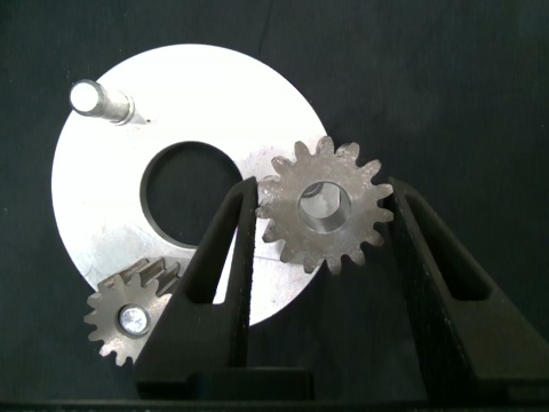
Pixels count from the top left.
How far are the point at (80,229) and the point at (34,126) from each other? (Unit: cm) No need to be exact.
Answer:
approx 6 cm
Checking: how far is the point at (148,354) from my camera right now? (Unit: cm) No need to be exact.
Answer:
Roughly 7 cm from the viewpoint.
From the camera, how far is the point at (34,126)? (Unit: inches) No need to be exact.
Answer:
The point at (34,126) sits about 7 in away.
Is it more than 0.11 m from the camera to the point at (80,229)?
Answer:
yes
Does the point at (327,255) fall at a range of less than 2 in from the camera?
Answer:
no
